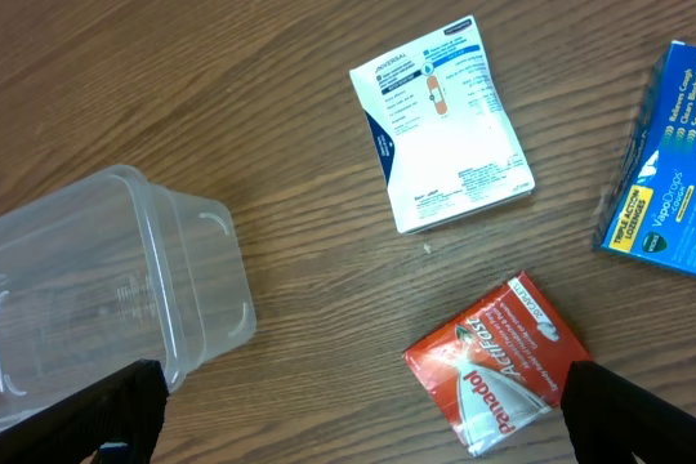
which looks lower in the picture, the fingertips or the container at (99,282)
the fingertips
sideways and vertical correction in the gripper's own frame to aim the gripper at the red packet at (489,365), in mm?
73 right; 96 down
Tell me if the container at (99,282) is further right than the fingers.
nope
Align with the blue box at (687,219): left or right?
right
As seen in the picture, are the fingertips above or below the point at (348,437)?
above
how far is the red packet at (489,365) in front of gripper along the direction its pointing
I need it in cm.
11.1
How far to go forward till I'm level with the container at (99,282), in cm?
24.2
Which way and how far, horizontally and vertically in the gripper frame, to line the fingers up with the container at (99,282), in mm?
231 left; 124 down
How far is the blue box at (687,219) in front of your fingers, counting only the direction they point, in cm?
12.0
